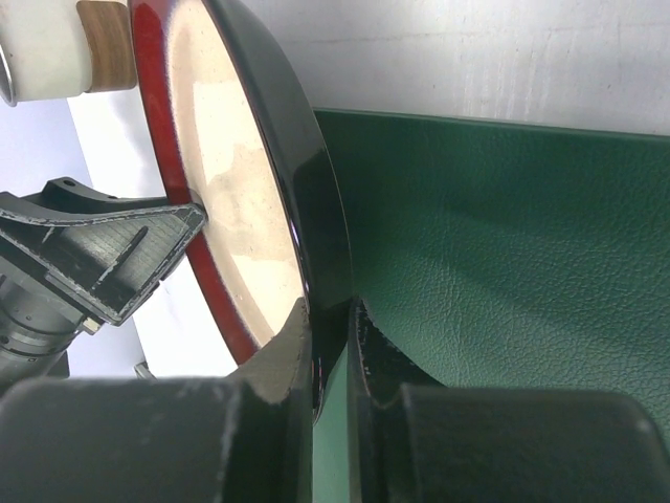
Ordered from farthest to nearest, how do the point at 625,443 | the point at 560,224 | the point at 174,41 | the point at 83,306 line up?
the point at 83,306 > the point at 174,41 > the point at 560,224 > the point at 625,443

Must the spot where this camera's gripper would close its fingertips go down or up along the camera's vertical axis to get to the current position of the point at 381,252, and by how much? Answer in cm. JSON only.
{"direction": "up", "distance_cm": 1.9}

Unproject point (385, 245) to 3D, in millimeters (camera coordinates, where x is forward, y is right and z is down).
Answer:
(181, 23, -4)

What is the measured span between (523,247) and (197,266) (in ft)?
0.689

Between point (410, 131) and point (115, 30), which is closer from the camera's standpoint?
point (410, 131)

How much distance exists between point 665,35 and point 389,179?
0.093 metres

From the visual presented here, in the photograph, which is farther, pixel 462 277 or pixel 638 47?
pixel 462 277

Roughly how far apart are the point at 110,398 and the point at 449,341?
6.22 inches

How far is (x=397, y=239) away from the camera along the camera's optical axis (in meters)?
0.175

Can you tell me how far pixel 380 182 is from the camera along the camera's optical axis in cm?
17.1

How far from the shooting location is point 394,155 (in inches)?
6.35

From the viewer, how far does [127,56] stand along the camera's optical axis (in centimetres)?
27.2

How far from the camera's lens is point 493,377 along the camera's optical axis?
16.3 centimetres

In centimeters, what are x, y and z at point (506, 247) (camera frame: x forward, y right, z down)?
(14.0, 6.0, -0.3)

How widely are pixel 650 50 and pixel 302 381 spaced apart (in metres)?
0.115

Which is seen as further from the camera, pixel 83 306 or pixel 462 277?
pixel 83 306

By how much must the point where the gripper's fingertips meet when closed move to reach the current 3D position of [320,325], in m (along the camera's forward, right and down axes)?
(-0.030, -0.002, 0.003)

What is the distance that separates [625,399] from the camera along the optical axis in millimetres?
33

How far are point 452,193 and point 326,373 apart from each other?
7.8 cm

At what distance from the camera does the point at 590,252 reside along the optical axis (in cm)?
12.1

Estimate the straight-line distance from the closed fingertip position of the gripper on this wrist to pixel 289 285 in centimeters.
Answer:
4.8

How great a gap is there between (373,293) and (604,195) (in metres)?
0.108

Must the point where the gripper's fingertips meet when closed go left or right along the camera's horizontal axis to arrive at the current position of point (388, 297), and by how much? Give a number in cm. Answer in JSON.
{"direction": "right", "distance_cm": 2.7}

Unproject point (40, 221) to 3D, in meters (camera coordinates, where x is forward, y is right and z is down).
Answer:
(0.227, -0.165, -0.019)

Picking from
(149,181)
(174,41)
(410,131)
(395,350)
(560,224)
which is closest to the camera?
(395,350)

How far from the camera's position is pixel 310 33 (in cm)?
17.6

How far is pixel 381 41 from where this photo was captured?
0.153 metres
